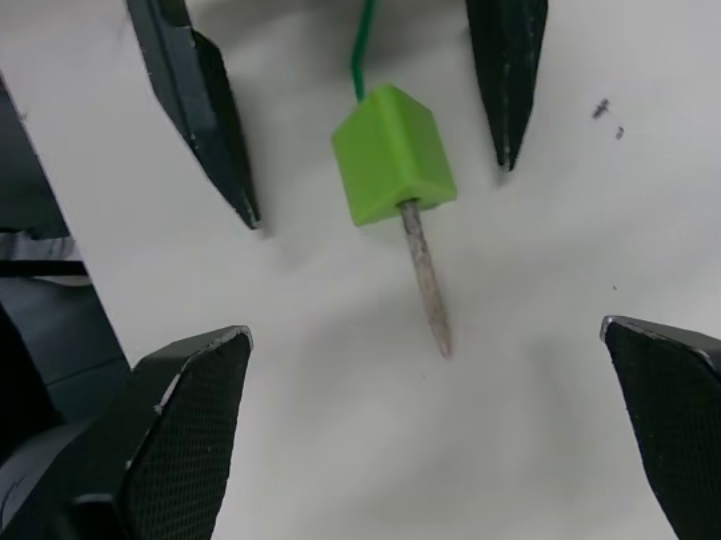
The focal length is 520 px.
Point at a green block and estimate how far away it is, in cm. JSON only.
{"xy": [388, 150], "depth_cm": 13.6}
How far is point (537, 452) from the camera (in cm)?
14.6
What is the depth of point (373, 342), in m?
0.153
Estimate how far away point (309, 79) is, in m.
0.164
